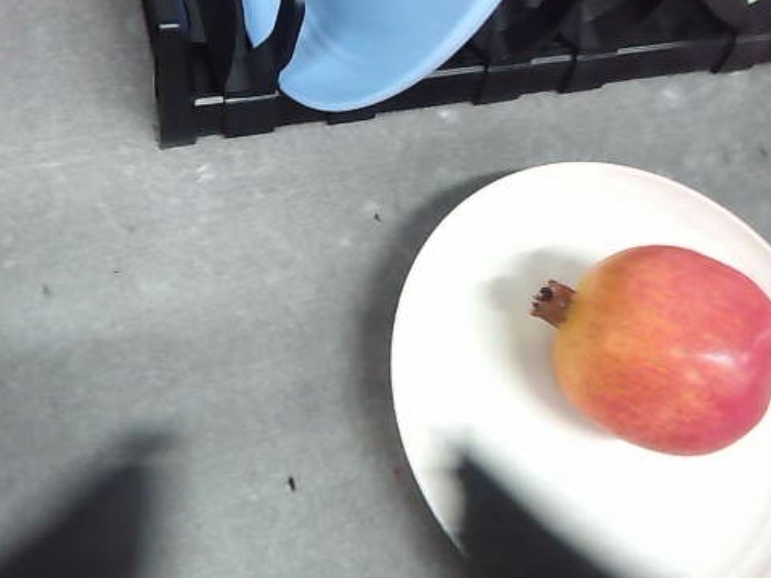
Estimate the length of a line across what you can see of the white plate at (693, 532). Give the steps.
Physical size: about 17.1 cm
Opposite edges: (593, 164), (593, 561)
Apparent size = 561 - 164 = 397 px
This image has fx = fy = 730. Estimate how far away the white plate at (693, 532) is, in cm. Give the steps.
Depth = focal length * physical size / apparent size = 730 * 17.1 / 397 = 31.4 cm
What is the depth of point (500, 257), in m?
0.33
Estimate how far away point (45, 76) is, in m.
0.33
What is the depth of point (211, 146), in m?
0.34
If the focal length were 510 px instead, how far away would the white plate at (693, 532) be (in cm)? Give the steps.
Depth = focal length * physical size / apparent size = 510 * 17.1 / 397 = 22.0 cm
